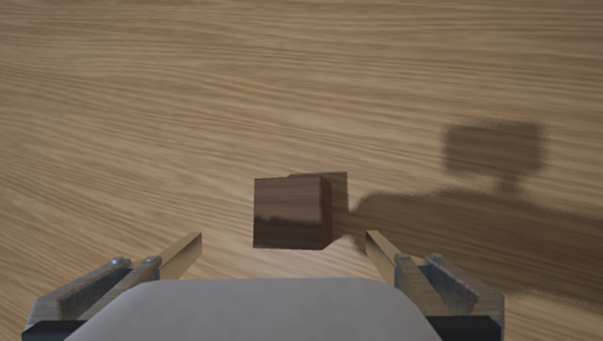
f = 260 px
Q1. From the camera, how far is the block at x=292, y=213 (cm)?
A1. 19.6

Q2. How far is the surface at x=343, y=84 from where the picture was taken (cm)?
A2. 25.9

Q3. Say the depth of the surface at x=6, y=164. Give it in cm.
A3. 38.2

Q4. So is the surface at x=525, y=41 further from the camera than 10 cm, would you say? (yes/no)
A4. yes

